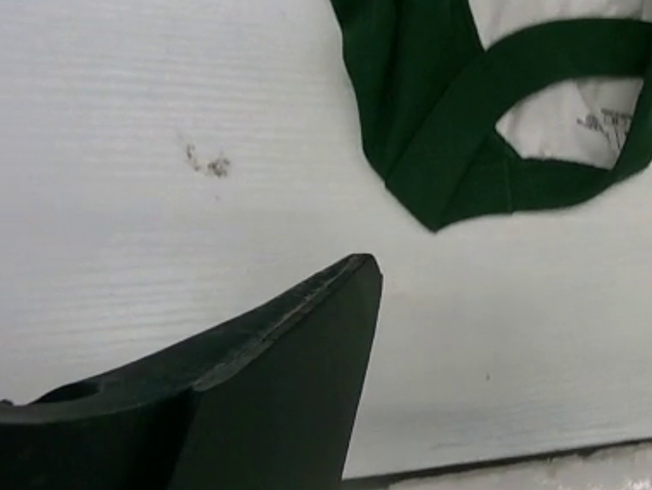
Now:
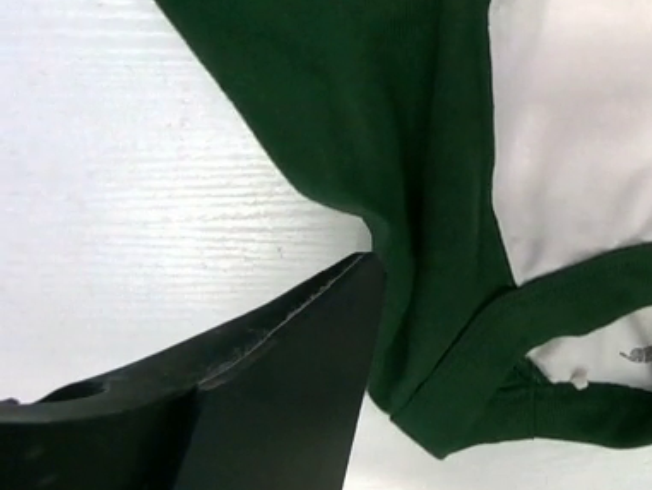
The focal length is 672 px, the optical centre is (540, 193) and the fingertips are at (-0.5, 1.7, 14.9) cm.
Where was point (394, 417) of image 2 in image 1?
[388, 175]
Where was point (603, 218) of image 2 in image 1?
out of view
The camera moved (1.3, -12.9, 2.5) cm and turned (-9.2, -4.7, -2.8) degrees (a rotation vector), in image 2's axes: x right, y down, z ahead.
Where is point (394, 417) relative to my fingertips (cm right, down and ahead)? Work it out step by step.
In image 1: (388, 175)
Lens distortion: small
Without the rotation = (388, 175) rotated by (9.2, 4.7, 2.8) degrees = (447, 61)
Parallax in y = 61 - 417 = -356 px
Pixels from centre = 61 - 193 = -132 px
Depth = (focal length · move down - pixels from centre · move ahead) / parallax = (672 · (-12.9) - (-132) · 2.5) / (-356) = (-8668.8 - (-330)) / (-356) = -8338.8 / (-356) = 23.4 cm
Right of the camera = (x - centre x) · depth / focal length = (394 - 540) · 23.4 / 672 = -5.1 cm
Down from the camera = (y - centre y) · depth / focal length = (417 - 193) · 23.4 / 672 = 7.8 cm
From the fingertips = (right, down, depth) - fingertips = (-5.1, 7.8, 23.4) - (-0.5, 1.7, 14.9) = (-4.6, 6.1, 8.5) cm
Would the fingertips close on that exact spot? no
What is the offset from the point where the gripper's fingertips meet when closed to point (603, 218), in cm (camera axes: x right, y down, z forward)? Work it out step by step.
In image 1: out of view, so can't triangulate
Depth by eye ≈ 22.4 cm
Right of the camera = (x - centre x) · depth / focal length = (603 - 540) · 22.4 / 672 = 2.1 cm
Down from the camera = (y - centre y) · depth / focal length = (218 - 193) · 22.4 / 672 = 0.8 cm
From the fingertips = (right, down, depth) - fingertips = (2.1, 0.8, 22.4) - (-0.5, 1.7, 14.9) = (2.6, -0.9, 7.5) cm
Would the fingertips close on that exact spot? no
